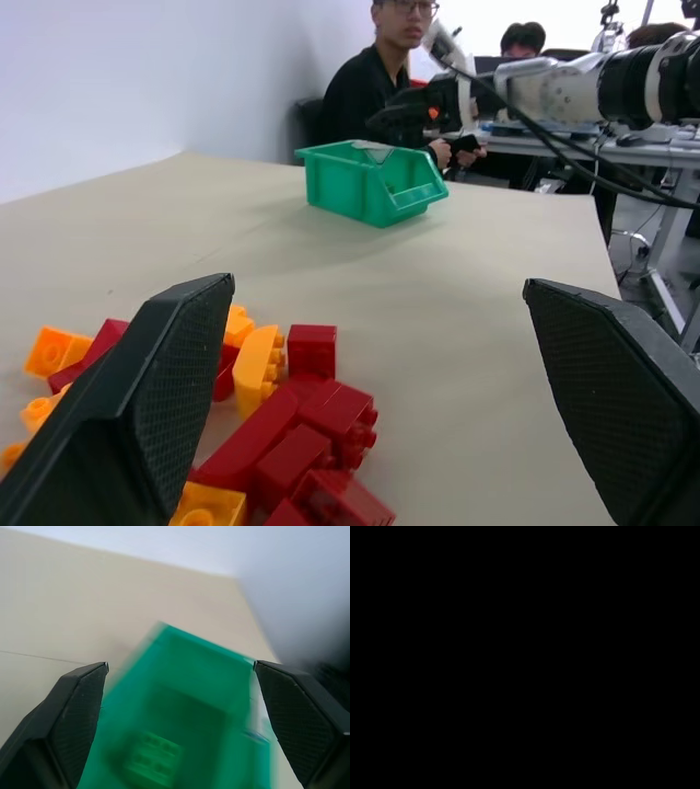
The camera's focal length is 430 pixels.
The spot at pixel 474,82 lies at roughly 44.2cm from the camera.
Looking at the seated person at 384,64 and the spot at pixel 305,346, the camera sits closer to the spot at pixel 305,346.
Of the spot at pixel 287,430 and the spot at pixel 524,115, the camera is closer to the spot at pixel 287,430.
